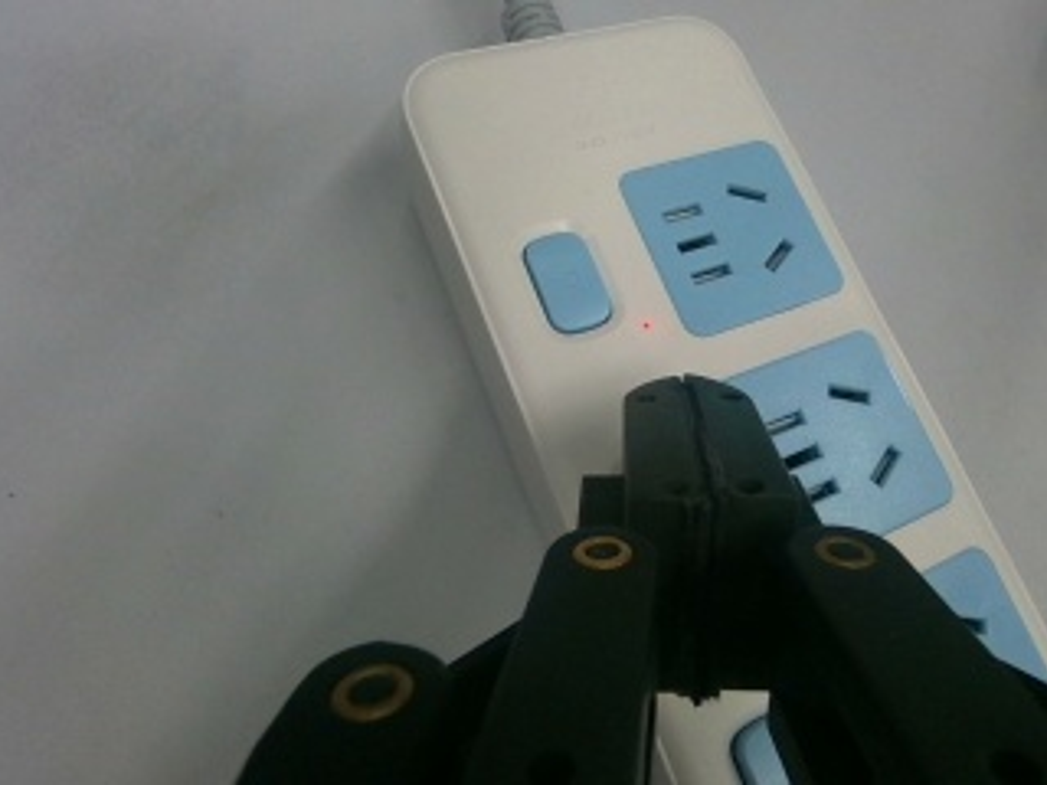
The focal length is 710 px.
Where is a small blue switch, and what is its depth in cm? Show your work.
Pixel: (561, 260)
Edge pixels: (549, 237), (586, 328)
Apparent size = √((586 - 549)² + (328 - 237)²) = 98 px
Real size ≈ 1.8 cm
Distance from the camera = focal length × real size / apparent size = 710 × 1.8 / 98 = 13.0 cm
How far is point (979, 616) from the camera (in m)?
0.12
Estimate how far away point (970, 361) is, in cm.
16.9
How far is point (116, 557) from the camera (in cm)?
11.9
